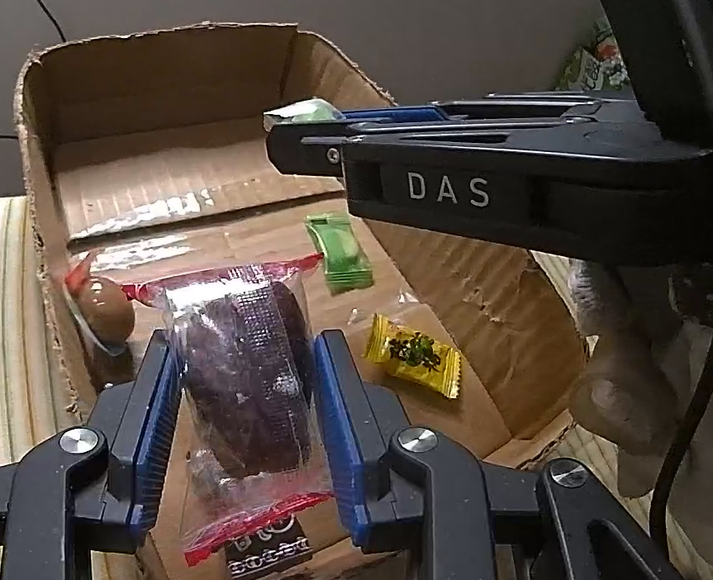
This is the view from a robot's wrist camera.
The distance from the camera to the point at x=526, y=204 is 89 mm.
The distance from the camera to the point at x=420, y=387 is 216 mm.
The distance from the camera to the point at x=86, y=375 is 142 mm.
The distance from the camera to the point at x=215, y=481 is 111 mm.
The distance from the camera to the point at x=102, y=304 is 170 mm.
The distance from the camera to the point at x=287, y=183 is 271 mm.
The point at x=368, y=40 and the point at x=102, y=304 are 532 mm apart.
